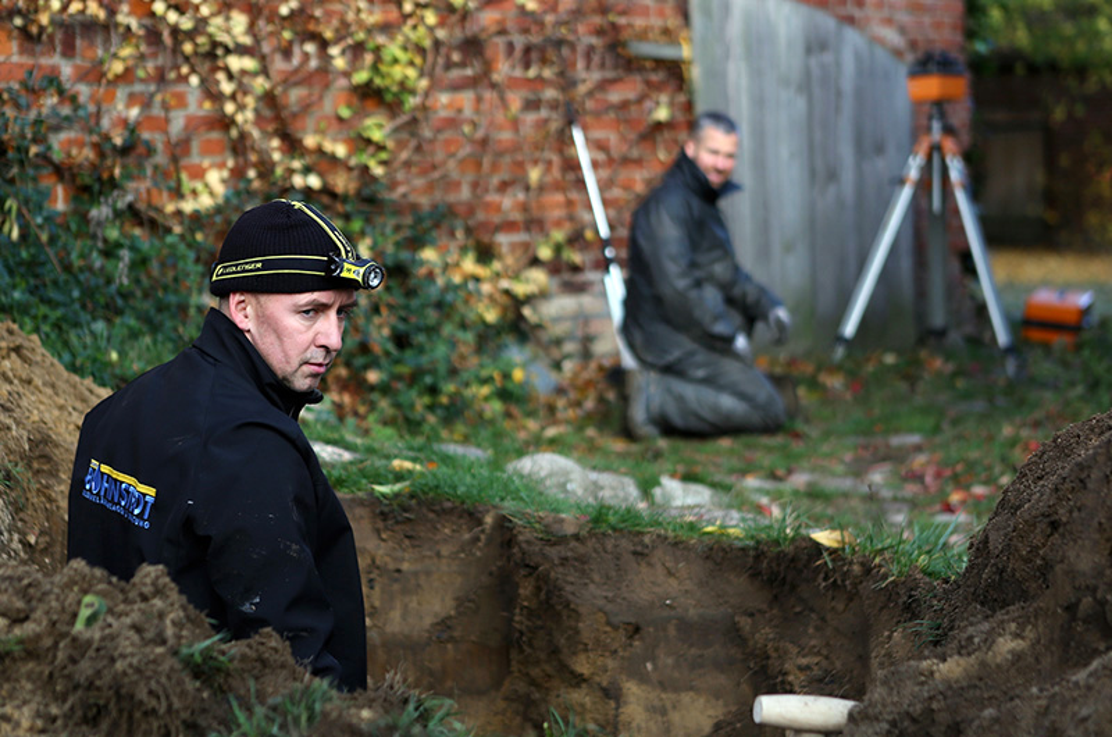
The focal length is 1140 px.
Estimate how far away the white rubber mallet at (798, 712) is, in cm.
204.3
